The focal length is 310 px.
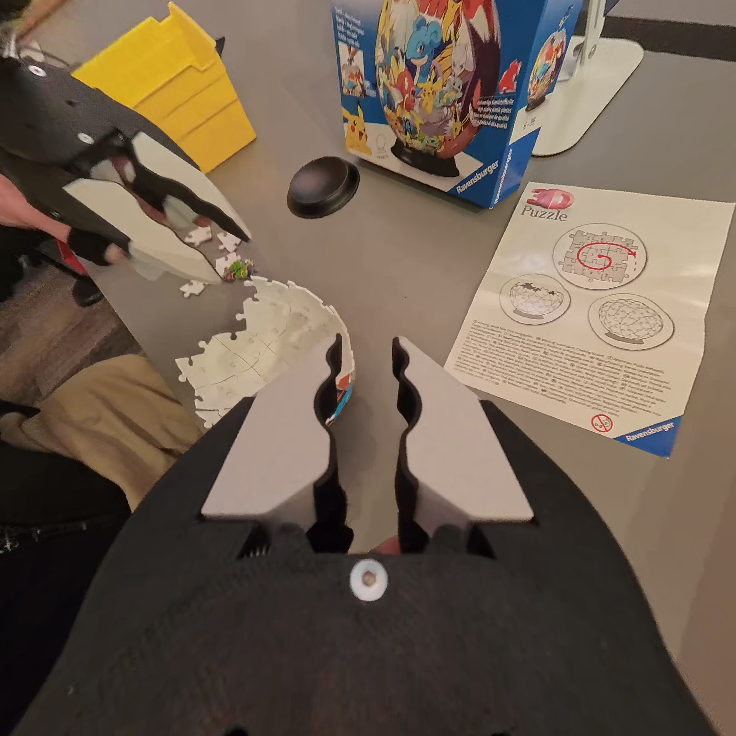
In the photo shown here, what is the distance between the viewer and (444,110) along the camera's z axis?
0.830 ft

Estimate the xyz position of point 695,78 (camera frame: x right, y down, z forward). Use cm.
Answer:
(30.2, -26.7, 28.5)

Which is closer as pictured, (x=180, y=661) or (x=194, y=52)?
(x=180, y=661)

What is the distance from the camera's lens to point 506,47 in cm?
20.1

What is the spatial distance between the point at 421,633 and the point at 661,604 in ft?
0.715

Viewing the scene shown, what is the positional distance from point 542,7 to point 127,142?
0.274 m

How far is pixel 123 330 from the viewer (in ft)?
4.716

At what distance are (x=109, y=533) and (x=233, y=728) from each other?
0.281 m

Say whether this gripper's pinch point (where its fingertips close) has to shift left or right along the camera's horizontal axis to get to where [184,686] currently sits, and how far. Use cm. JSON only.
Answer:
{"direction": "left", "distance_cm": 2.4}

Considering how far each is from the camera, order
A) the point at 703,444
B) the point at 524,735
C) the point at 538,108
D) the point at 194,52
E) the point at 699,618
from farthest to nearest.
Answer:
the point at 194,52 → the point at 538,108 → the point at 703,444 → the point at 699,618 → the point at 524,735

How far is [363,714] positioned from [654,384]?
25.7 centimetres

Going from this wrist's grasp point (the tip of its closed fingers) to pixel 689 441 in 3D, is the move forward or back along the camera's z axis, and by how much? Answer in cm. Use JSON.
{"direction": "forward", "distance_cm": 3.9}

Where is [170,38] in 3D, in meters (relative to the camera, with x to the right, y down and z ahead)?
(-0.292, -0.488, 0.458)

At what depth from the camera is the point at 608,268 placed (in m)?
0.244

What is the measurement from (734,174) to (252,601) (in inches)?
16.13

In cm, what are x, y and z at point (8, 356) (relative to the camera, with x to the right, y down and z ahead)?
(-185.4, -6.0, 159.3)

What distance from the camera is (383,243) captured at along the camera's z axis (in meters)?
0.314

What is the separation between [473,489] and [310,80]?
614 mm

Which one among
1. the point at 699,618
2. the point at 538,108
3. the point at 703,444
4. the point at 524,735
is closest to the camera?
the point at 524,735

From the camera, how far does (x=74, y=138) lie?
0.189m

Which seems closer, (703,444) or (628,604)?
(628,604)

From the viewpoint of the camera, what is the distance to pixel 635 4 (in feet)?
1.111

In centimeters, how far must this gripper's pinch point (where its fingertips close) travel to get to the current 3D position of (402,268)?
16.9

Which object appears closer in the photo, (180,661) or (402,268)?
(180,661)

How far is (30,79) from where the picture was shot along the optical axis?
182 mm

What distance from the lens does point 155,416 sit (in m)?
0.340

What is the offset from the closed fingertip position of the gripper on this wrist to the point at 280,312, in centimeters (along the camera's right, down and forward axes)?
(-7.0, -2.9, 9.2)
